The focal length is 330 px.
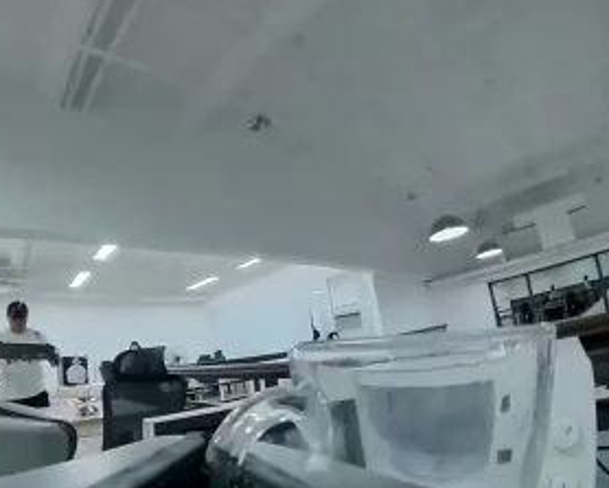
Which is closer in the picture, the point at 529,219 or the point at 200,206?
the point at 200,206

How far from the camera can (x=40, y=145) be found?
2.170m

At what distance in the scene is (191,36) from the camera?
2.382m

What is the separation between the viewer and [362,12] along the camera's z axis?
8.681ft

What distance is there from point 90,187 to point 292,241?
2.442 metres

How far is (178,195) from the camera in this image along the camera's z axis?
3.094m

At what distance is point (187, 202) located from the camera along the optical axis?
3.155m

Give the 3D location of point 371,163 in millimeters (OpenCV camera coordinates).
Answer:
(961, -1144, 4768)

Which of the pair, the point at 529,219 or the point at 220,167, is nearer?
the point at 220,167

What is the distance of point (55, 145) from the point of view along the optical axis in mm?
2264

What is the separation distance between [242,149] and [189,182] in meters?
0.850

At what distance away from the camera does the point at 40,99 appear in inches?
86.44

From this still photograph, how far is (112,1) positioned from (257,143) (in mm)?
2351

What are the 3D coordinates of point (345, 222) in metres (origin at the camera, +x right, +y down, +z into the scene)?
(0.602, -0.324, 5.015)

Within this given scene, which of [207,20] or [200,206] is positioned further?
[200,206]

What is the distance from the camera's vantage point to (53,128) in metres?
2.267

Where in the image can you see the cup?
(450, 408)

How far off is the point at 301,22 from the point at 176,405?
2.937 metres
